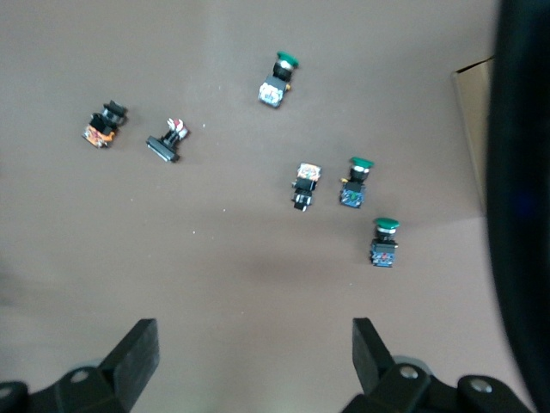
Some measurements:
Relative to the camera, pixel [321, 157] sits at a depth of 0.560 m.
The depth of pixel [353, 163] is 0.558 m.
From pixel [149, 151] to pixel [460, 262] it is 0.575 m.
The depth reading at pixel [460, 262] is 0.582 m.
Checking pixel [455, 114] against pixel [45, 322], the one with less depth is pixel [455, 114].
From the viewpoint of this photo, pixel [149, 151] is 0.566 m away.
